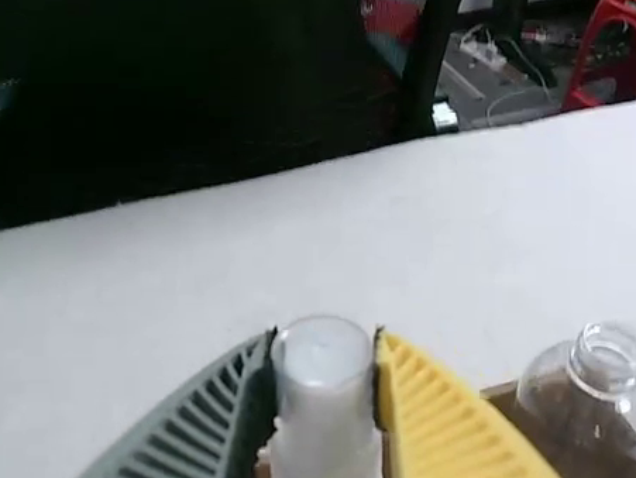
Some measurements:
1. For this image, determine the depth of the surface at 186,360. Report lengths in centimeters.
roughly 27.3 cm
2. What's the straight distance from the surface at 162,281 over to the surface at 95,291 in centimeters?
roughly 3.0 cm
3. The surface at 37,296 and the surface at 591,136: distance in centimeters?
roughly 32.2 cm
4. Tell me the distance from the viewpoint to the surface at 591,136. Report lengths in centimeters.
roughly 38.9 cm
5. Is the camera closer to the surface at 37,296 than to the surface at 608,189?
yes
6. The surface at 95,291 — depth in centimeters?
roughly 29.7 cm
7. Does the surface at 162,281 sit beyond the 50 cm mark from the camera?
no
